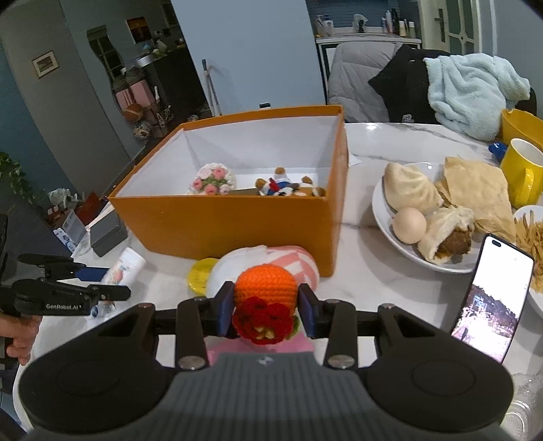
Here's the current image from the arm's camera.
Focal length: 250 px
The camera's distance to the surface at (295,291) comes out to 13.3 cm.
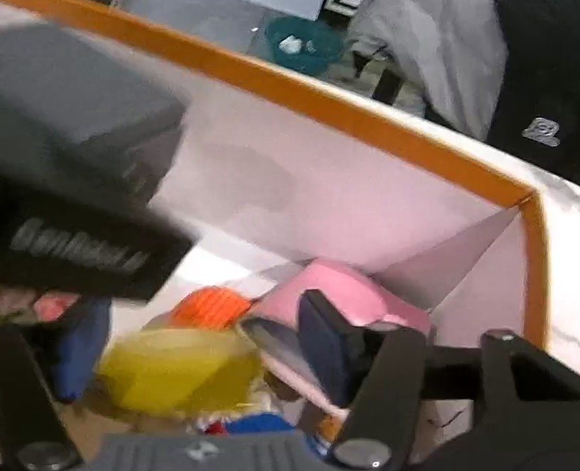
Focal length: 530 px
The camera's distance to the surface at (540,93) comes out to 64.0 cm.
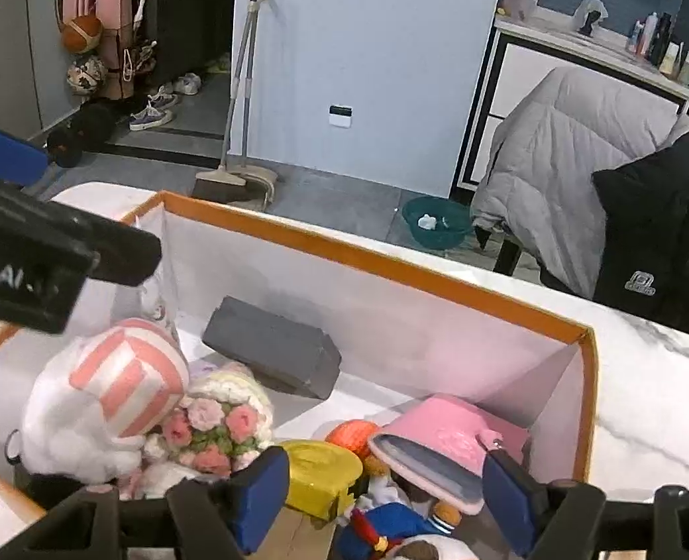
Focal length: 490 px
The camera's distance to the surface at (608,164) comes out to 69.0 cm.
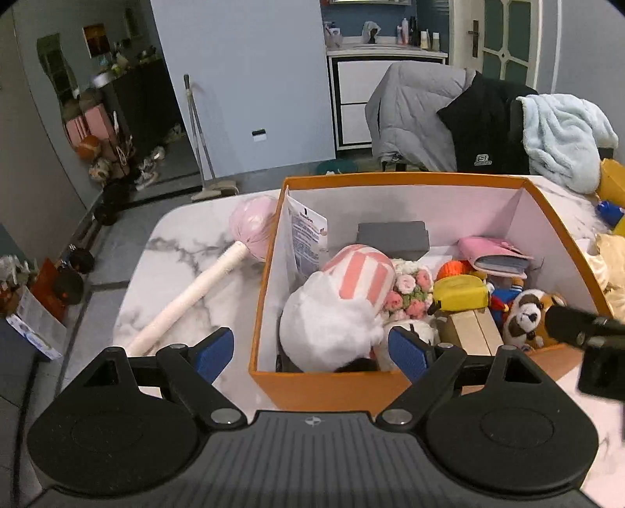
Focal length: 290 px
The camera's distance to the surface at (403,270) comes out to 24.5 cm.
